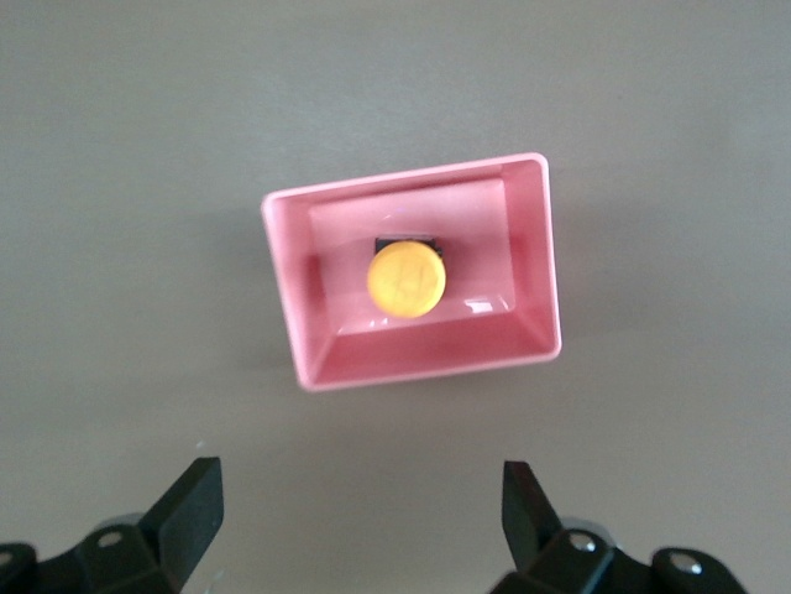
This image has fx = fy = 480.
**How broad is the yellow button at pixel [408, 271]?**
1.5 inches

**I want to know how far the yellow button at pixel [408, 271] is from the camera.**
9.3 inches

